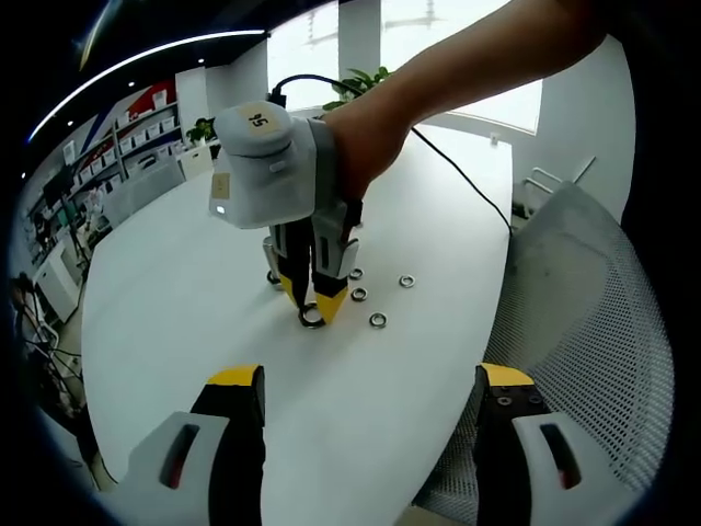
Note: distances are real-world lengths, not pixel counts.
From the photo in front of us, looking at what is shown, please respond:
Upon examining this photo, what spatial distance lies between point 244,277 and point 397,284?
203 millimetres

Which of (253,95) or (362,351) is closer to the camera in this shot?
(362,351)

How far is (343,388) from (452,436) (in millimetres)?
105

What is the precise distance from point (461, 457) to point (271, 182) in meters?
0.229

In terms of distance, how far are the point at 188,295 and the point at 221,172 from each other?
0.249 m

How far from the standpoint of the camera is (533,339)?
0.189 meters

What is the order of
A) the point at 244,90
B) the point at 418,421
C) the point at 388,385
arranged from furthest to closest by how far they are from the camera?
1. the point at 244,90
2. the point at 388,385
3. the point at 418,421

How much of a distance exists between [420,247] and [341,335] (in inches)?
7.16

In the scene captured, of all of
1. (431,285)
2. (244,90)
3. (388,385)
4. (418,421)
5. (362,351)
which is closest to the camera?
(418,421)

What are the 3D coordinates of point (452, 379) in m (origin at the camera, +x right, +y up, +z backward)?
(0.081, -0.100, -0.182)

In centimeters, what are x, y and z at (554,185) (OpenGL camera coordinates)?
(161.6, 70.0, -136.4)

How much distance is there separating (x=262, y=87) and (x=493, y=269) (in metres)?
4.432

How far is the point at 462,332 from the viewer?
220 millimetres

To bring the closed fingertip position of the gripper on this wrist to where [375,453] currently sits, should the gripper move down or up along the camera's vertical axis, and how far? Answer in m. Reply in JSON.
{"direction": "down", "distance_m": 0.083}

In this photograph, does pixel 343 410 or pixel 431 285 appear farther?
pixel 431 285

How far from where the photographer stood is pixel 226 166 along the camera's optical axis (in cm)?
10.0

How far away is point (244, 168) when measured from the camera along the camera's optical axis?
94mm

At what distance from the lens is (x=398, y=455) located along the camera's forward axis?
13.4cm

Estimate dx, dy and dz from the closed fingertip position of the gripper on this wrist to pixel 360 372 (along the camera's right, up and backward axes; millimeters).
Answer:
(-5, -33, -77)

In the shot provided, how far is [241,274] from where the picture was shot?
0.962 feet

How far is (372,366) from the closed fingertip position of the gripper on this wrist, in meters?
0.087

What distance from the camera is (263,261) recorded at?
1.033 ft

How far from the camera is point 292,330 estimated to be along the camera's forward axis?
22.7 cm

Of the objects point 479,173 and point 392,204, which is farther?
point 479,173

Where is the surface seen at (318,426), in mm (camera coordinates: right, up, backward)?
(-36, -127, -153)

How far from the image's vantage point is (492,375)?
90mm

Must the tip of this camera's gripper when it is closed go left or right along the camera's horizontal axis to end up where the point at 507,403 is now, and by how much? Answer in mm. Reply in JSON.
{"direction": "right", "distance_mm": 54}
